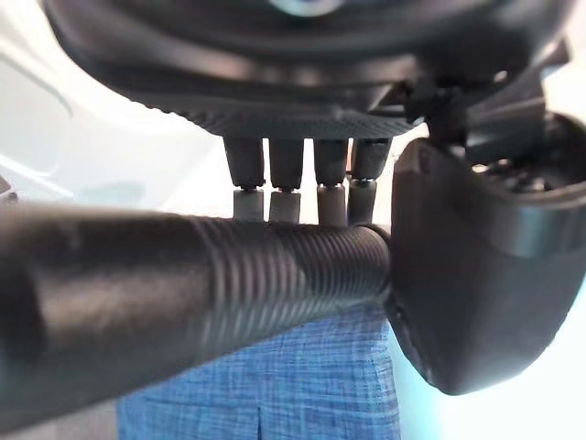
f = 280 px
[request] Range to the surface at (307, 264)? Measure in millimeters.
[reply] Its depth is about 68 mm.
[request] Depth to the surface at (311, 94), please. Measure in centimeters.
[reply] Close to 5.2 cm.
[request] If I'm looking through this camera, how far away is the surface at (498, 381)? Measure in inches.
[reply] I'd estimate 3.0 in.
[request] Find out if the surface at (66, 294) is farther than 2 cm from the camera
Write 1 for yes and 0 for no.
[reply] 1
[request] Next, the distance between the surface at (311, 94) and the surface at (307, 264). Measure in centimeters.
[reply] About 3.7 cm apart.
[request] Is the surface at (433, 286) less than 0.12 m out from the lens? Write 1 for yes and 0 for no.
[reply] 1
